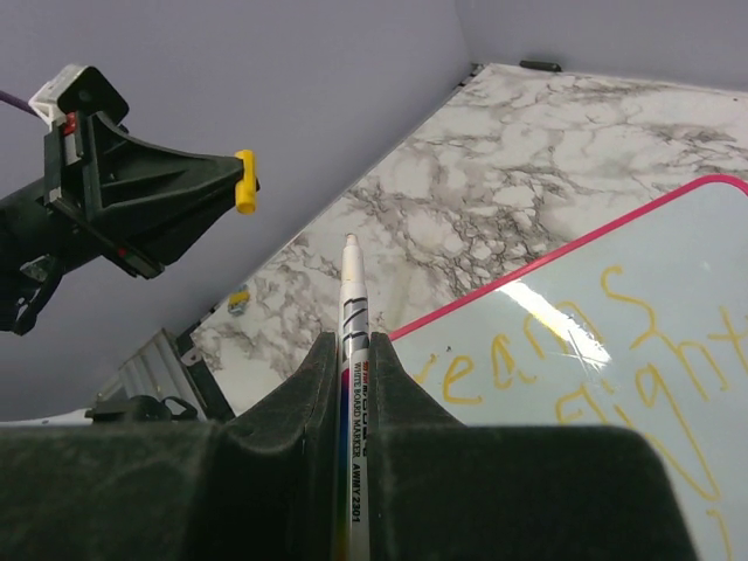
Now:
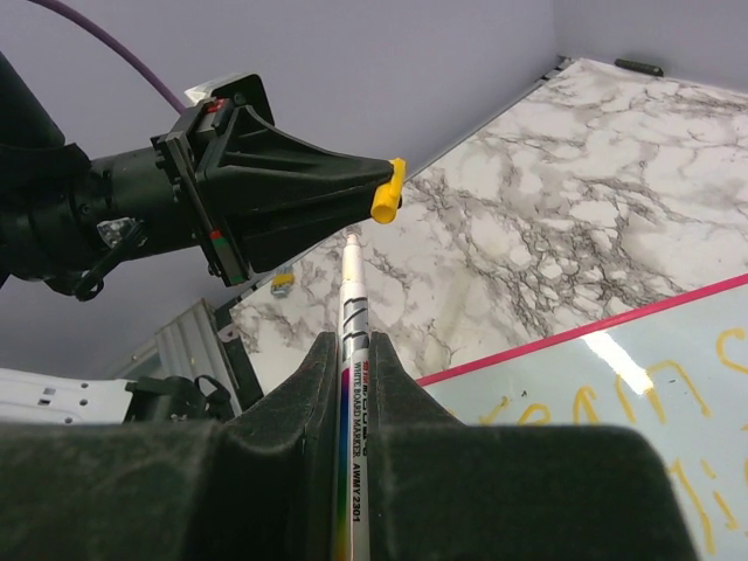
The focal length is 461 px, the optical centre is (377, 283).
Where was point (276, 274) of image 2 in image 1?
[231, 293]
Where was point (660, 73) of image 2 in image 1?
[559, 68]
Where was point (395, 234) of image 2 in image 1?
[340, 241]
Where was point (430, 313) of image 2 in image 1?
[378, 307]
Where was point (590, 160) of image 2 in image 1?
[506, 151]
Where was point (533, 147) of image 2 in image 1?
[456, 147]
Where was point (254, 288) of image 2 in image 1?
[212, 310]
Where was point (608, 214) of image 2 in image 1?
[526, 196]
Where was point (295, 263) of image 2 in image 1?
[248, 281]
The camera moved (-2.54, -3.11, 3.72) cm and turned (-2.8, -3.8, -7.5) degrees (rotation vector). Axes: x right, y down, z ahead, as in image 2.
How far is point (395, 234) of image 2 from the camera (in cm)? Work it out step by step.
Match in image 1: (340, 241)
Lens distortion: small
With the camera's turn undone = (340, 241) rotated by (2.8, 3.8, 7.5) degrees = (378, 216)
Disparity in y = 216 − 234 = -18 px
Pixels from centre = 216 − 283 = -67 px
Depth = (focal length × move down − pixels from centre × move ahead) / disparity = (461 × (-3.11) − (-67) × 3.72) / (-18) = (-1433.71 − (-249.24)) / (-18) = -1184.47 / (-18) = 65.8 cm
